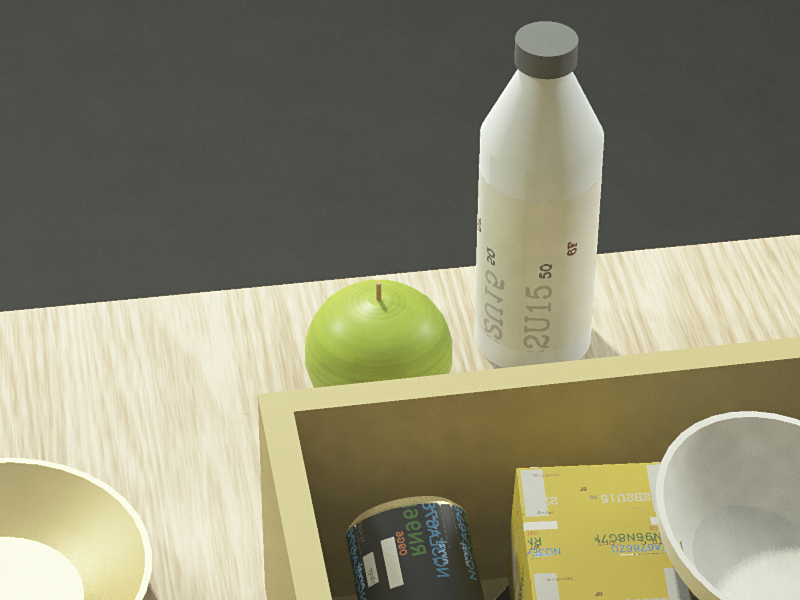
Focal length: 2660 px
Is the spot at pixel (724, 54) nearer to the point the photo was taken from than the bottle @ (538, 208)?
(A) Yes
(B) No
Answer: B
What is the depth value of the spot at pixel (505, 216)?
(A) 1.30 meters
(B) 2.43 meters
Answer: A
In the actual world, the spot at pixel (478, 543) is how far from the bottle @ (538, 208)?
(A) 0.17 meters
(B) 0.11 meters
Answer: A
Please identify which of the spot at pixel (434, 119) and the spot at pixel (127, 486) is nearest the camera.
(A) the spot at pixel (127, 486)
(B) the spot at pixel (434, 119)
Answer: A
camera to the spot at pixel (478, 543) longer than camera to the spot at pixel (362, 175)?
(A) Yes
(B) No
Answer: B
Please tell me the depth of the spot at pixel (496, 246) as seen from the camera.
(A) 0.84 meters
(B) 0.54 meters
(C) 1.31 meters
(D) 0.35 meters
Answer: C
